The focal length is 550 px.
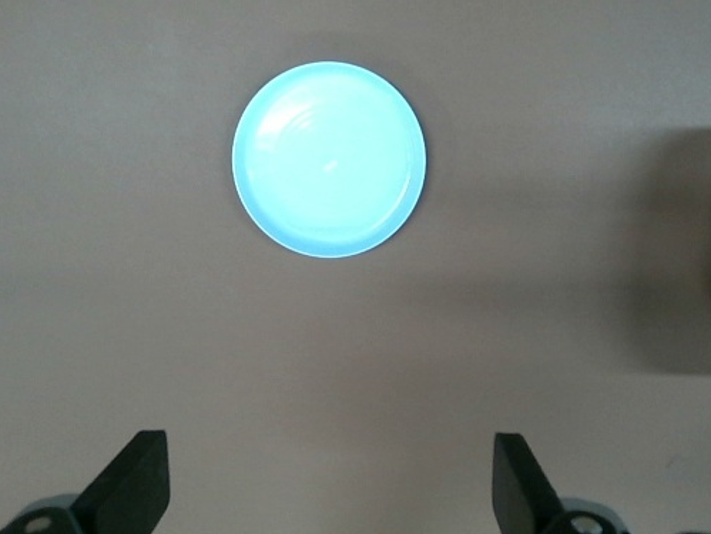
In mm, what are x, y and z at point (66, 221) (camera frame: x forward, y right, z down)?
(566, -296, -47)

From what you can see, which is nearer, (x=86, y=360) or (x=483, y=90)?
(x=483, y=90)

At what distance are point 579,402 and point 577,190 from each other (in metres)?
0.228

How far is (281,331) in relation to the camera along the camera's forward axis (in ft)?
1.917

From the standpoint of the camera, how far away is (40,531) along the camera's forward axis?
0.342 ft

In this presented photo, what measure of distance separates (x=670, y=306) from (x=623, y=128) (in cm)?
19.2

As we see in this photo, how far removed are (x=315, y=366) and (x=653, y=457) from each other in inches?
15.15

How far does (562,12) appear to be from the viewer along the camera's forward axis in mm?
508

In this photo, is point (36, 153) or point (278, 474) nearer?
point (36, 153)

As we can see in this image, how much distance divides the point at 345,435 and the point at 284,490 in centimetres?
9.8

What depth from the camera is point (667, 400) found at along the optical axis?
0.587 metres

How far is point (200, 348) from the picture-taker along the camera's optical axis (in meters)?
0.591

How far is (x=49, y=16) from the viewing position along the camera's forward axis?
0.525 meters

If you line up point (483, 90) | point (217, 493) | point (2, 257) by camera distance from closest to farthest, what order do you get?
point (483, 90) < point (2, 257) < point (217, 493)

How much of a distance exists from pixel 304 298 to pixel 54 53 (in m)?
0.341

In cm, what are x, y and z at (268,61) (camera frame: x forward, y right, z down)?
(52.7, -8.3, -19.7)

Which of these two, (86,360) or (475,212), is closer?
(475,212)

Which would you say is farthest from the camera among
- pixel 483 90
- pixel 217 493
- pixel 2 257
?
pixel 217 493

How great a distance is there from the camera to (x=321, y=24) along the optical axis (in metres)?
0.518

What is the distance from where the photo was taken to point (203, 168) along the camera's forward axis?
55.1 cm

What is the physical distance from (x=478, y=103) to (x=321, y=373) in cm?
32.0

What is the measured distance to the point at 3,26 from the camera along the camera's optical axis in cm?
52.8

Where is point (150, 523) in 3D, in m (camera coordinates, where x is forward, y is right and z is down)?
(0.141, -0.052, 0.065)
